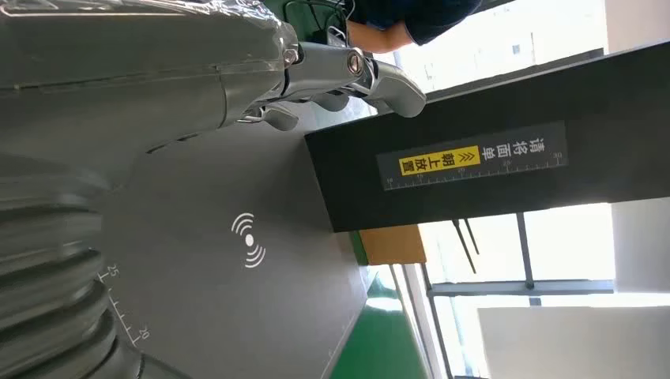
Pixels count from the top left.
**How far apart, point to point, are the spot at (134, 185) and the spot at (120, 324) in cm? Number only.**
9.6

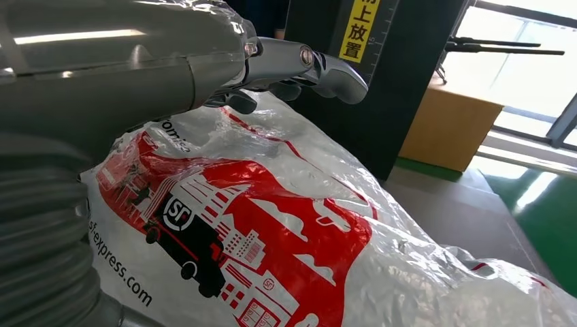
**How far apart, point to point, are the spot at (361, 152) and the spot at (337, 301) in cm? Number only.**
27.9

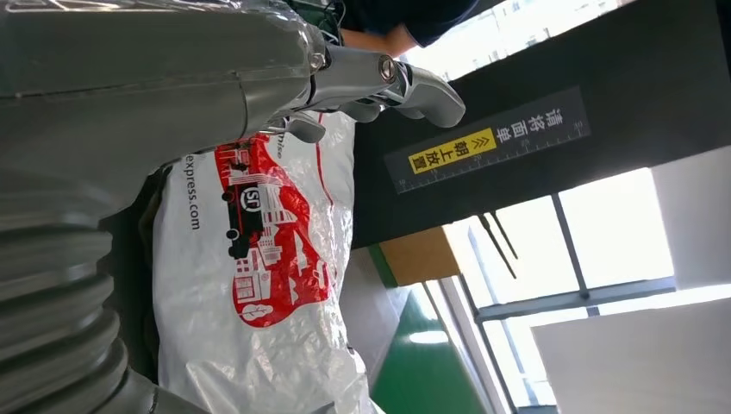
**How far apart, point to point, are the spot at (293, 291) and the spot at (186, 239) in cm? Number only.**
7.0

